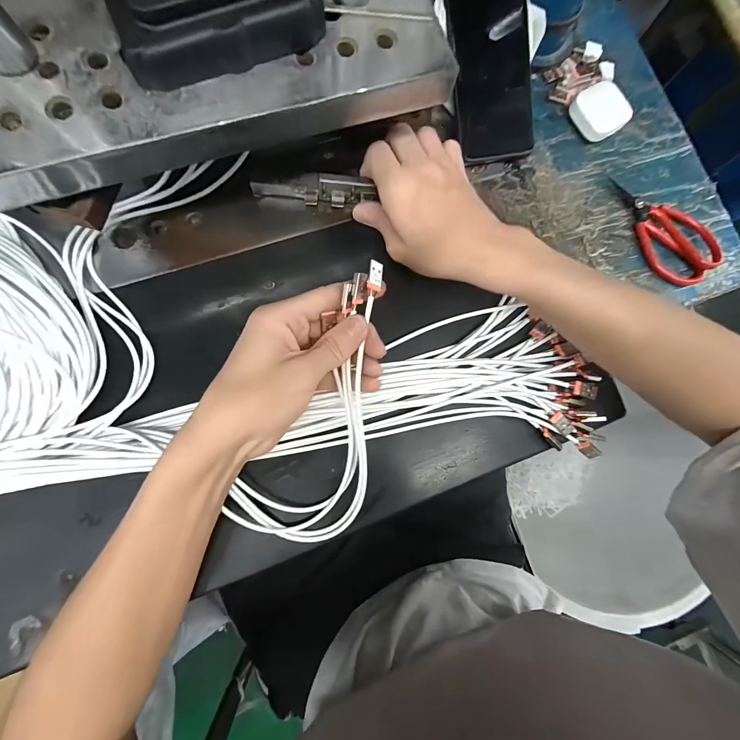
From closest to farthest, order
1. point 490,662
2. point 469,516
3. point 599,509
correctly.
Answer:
point 490,662, point 469,516, point 599,509

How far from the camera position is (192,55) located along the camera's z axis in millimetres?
180

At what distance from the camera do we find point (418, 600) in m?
0.408

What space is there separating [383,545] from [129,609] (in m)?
0.368

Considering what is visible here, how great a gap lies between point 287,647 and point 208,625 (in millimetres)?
555

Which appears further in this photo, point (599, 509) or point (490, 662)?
point (599, 509)

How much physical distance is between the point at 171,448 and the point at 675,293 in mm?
463

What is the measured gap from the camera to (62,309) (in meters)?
0.258

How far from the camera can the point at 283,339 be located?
21.7cm

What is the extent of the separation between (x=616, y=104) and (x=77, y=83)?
0.439 m

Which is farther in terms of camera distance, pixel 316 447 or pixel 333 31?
pixel 316 447

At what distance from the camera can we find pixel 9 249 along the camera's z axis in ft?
0.874

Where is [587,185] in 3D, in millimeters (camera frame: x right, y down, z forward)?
(217, -183, 341)

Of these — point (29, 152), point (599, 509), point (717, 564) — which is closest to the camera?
point (29, 152)

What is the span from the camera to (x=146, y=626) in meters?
0.214

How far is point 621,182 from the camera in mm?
345

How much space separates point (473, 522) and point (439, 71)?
0.513 meters

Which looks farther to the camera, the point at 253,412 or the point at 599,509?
the point at 599,509

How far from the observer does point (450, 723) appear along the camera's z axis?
0.302m

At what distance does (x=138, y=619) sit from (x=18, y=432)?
15.6 cm

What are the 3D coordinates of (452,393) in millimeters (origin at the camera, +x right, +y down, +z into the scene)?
(69, 19, 288)

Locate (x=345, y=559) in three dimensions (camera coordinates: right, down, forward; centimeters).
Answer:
(-3.6, 28.0, 50.7)

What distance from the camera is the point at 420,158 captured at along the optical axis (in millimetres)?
269
